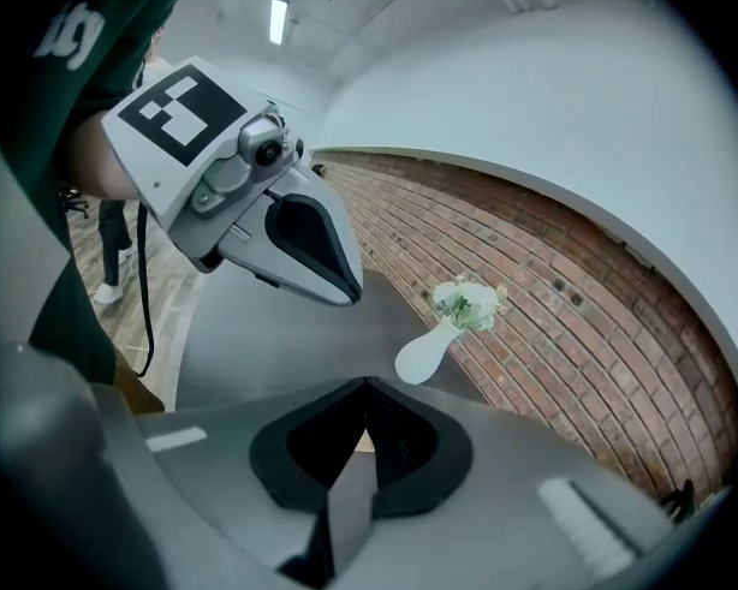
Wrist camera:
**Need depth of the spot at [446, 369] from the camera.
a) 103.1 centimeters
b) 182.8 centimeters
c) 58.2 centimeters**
c)

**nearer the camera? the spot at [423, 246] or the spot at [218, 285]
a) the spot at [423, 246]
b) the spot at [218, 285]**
b)

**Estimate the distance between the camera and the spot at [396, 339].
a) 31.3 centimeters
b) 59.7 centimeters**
b)

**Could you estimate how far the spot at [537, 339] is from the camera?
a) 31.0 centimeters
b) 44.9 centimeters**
b)

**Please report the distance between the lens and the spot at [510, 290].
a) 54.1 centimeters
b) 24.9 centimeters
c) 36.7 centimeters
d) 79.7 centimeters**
a)

